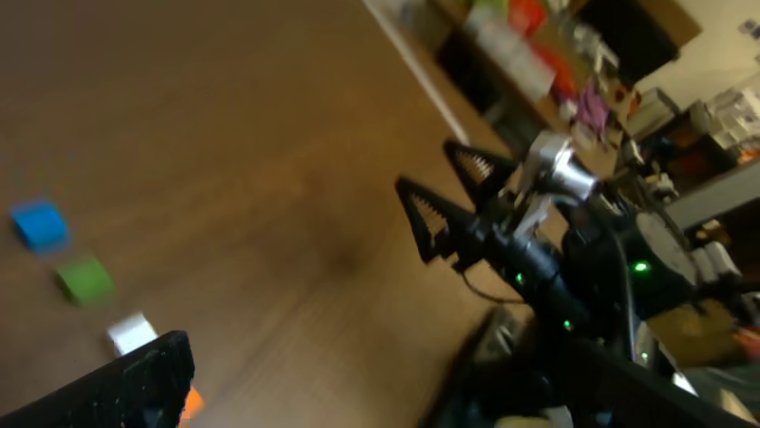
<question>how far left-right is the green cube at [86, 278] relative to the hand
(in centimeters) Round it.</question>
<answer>left 24cm</answer>
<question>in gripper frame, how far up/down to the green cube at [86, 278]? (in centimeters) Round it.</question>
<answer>down 11cm</answer>
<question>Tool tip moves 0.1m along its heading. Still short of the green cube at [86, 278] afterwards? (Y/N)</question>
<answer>Y</answer>
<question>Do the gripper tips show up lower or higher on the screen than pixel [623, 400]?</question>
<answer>higher</answer>
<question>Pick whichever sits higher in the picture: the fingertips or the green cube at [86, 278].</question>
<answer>the green cube at [86, 278]</answer>
